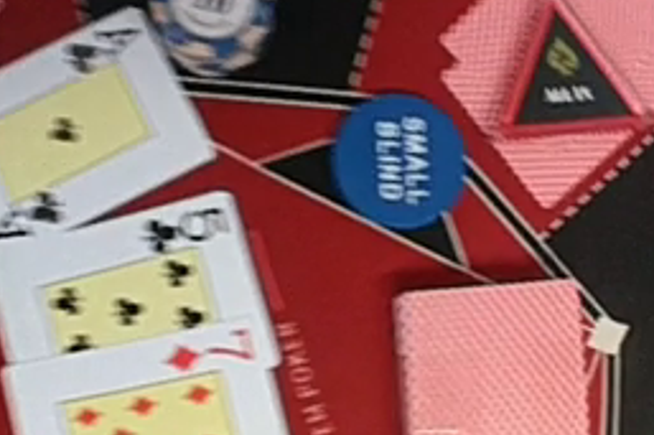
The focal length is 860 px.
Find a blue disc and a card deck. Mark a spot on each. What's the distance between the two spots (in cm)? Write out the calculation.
Blue disc: at (398, 148), depth ~ 30.4 cm
Card deck: at (87, 123), depth ~ 29.4 cm
Difference across the image ~ 11.0 cm
Depth difference = 30.4 - 29.4 = 1.0 cm
Total distance = sqrt(difference across the image**2 + depth difference**2) = sqrt(11.0**2 + 1.0**2) = 11.0 cm
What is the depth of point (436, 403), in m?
0.274
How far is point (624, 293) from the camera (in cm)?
30.5
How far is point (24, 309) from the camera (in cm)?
27.4
